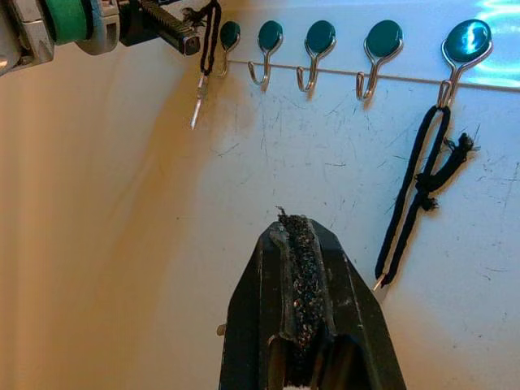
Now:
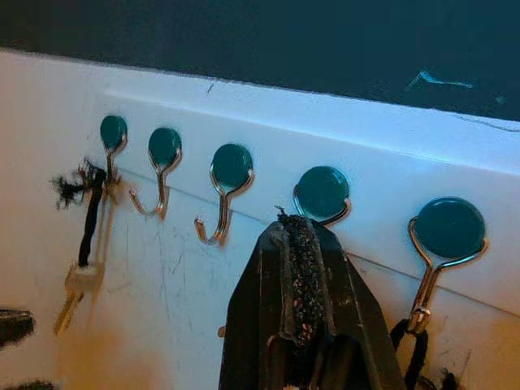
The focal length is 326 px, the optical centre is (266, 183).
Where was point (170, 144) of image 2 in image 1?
[274, 32]
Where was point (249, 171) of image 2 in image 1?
[333, 37]
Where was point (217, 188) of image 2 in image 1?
[309, 54]
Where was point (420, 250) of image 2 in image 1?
[448, 61]
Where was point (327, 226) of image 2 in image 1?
[386, 61]
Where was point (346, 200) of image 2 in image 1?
[399, 40]
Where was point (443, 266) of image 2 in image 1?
[462, 67]
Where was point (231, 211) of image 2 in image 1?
[318, 70]
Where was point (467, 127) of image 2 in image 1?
out of view
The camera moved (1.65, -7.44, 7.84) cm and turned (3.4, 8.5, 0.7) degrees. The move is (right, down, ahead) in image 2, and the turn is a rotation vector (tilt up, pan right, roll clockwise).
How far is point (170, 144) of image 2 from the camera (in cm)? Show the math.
Match in image 1: (274, 32)
Lens distortion: small
Without the rotation = (274, 32) rotated by (-3.4, -8.5, -0.7) degrees = (224, 54)
Shift in y = 54 - 144 = -90 px
Pixels from centre = 54 - 183 = -129 px
Depth = (focal length * move down - pixels from centre * move ahead) / shift = (326 * (-7.44) - (-129) * 7.84) / (-90) = (-2425.44 - (-1011.36)) / (-90) = -1414.08 / (-90) = 15.7 cm
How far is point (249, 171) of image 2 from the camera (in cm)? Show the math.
Match in image 1: (333, 37)
Lens distortion: small
Without the rotation = (333, 37) rotated by (-3.4, -8.5, -0.7) degrees = (281, 62)
Shift in y = 62 - 171 = -109 px
Pixels from centre = 62 - 183 = -121 px
Depth = (focal length * move down - pixels from centre * move ahead) / shift = (326 * (-7.44) - (-121) * 7.84) / (-109) = (-2425.44 - (-948.64)) / (-109) = -1476.8 / (-109) = 13.5 cm
